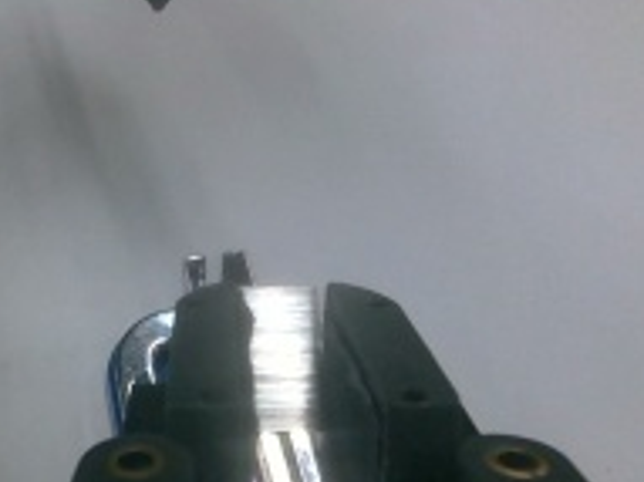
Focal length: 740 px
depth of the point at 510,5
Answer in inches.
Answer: Close to 12.5 inches.
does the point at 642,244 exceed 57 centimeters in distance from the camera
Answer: no
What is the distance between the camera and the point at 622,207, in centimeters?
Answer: The point at 622,207 sits about 24.8 centimeters away.
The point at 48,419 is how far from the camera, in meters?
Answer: 0.176 meters.
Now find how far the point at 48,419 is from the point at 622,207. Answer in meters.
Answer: They're about 0.186 meters apart.
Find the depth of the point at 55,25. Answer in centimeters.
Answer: About 28.3 centimeters from the camera.
